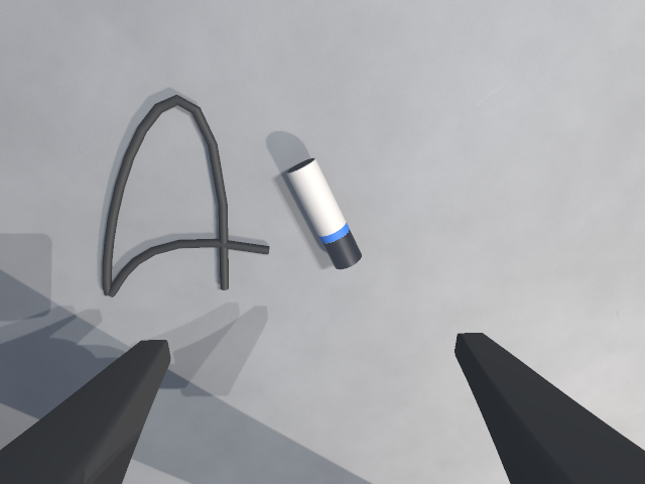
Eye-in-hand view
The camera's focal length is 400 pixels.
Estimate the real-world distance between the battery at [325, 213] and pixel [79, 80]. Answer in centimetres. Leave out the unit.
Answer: 14.8
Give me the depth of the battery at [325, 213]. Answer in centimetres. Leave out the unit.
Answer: 22.6
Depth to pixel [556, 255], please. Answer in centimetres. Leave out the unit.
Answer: 25.8
